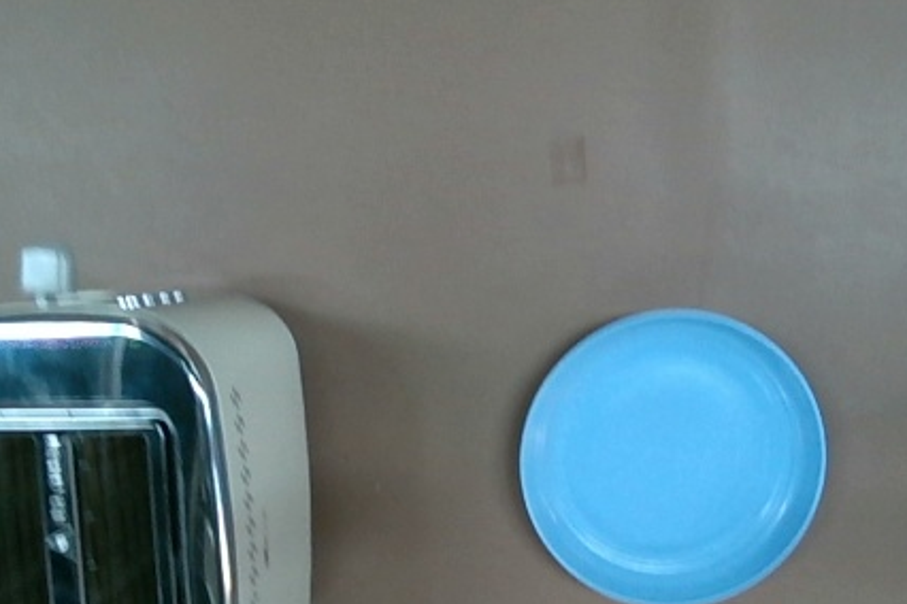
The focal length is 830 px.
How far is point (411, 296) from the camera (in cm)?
54.1
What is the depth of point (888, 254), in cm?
53.5
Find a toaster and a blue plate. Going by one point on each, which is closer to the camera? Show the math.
Toaster: pixel (103, 460), depth ≈ 38.9 cm
Blue plate: pixel (675, 432), depth ≈ 54.6 cm
Compare the depths: 38.9 < 54.6
Closer: toaster
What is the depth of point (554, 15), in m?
0.51
